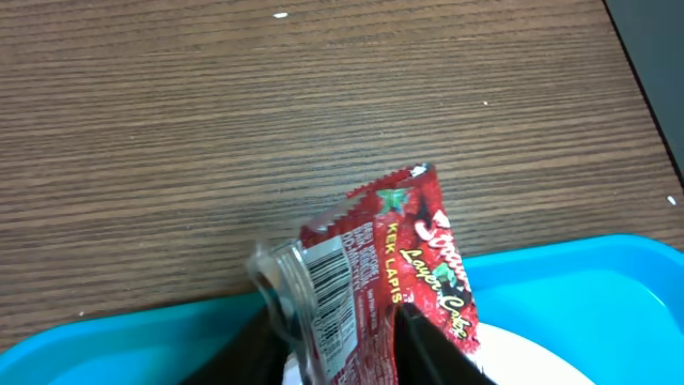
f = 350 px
Which is the far one, point (437, 36) or point (517, 249)?
Answer: Point (437, 36).
What is the distance between the camera and point (56, 140)?
Answer: ~16 cm.
What distance separates point (17, 275) from the camera?
Answer: ~14 cm.
Along the viewing direction, how far away is point (257, 187)?
Answer: ~16 cm.
Looking at this photo, what's the depth of point (284, 174)?
Answer: ~16 cm.
Is point (650, 276) at less than 6.8 cm from the camera?
Answer: No.
